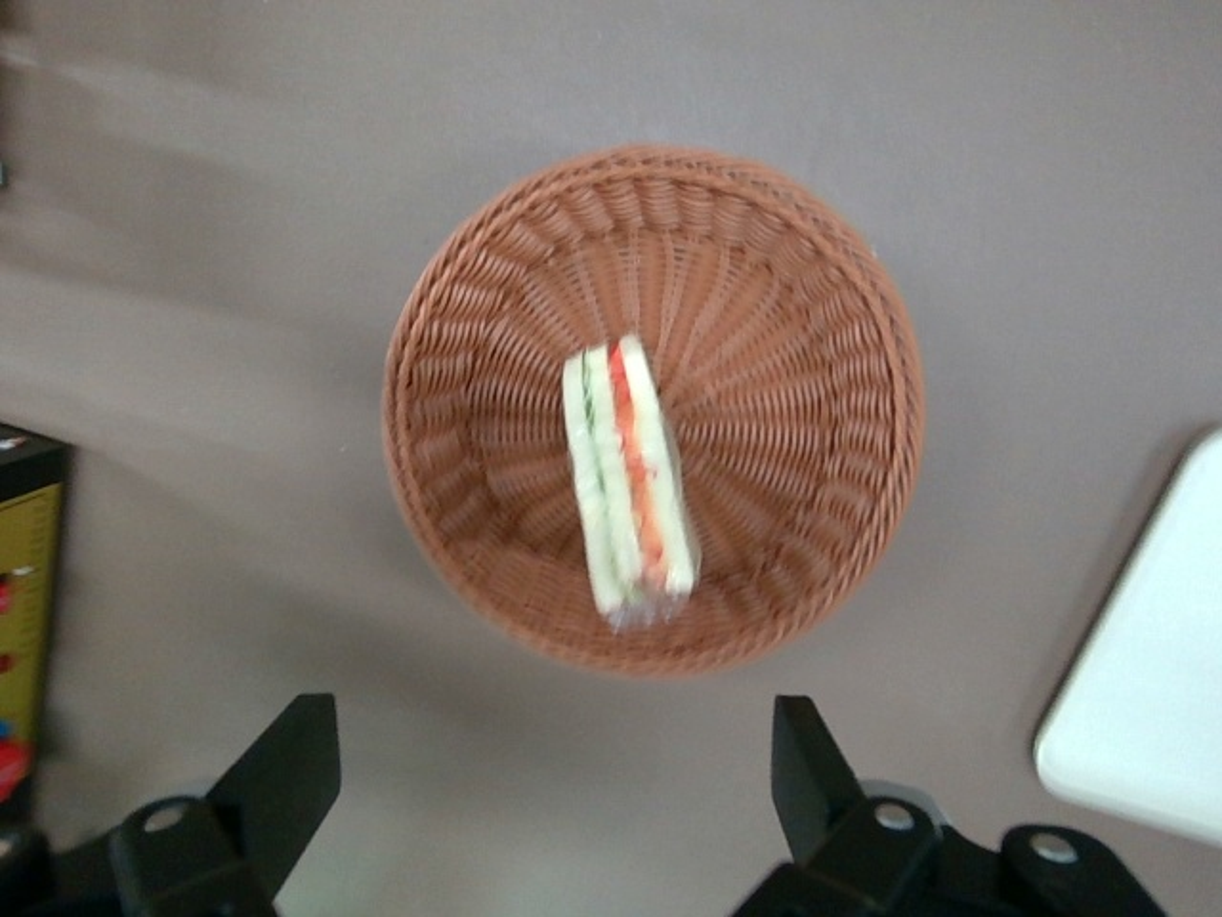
would the basket at column 802, row 308 be more than 70 cm across
Write 1 for yes and 0 for no.
0
What's the depth of the basket at column 802, row 308 in this frame, in cm?
The distance from the camera to the basket at column 802, row 308 is 42.4 cm.
